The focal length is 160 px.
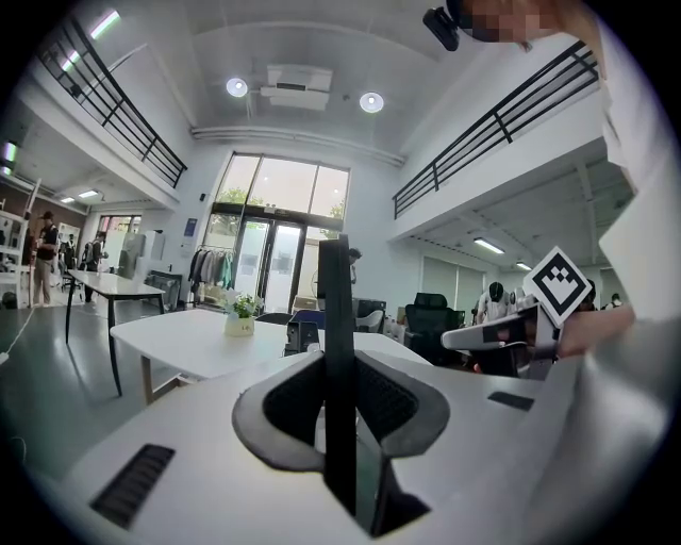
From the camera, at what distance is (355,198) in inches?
156.67

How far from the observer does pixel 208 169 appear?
10.590 feet

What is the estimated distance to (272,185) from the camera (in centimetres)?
387.7

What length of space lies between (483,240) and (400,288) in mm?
2213

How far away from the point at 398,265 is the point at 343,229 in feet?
5.57

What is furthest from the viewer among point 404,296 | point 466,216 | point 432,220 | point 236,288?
point 404,296

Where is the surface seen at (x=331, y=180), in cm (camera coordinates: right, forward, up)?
(-12.2, 416.5, 258.8)

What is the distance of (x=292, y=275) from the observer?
3800 millimetres

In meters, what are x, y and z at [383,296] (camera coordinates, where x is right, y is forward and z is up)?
(1.183, 3.863, -0.603)

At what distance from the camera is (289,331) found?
0.58m

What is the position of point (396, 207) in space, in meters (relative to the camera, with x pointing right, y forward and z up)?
(1.625, 3.992, 1.753)

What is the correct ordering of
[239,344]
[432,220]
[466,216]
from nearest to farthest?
[239,344]
[466,216]
[432,220]

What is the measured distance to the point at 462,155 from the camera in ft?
6.40

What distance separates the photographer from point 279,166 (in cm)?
396.1

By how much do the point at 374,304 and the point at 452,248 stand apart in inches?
130.85

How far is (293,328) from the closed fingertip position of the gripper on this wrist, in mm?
540

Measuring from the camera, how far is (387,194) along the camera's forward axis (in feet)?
13.48

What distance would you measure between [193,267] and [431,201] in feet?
16.32

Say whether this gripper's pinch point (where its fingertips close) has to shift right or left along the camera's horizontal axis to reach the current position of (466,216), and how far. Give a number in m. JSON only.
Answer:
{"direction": "right", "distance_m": 2.164}

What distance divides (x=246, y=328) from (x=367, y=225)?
3835 mm

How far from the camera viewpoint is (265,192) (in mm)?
3824

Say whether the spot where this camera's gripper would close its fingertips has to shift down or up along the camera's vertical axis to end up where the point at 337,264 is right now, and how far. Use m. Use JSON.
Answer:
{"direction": "up", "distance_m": 0.059}

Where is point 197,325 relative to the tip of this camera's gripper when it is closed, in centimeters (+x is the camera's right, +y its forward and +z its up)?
(-62.6, 45.8, -18.4)

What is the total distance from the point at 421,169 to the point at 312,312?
391.5cm

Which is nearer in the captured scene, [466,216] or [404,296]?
[466,216]

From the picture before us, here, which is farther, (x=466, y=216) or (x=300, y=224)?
(x=300, y=224)

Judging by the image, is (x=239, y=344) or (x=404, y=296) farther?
(x=404, y=296)
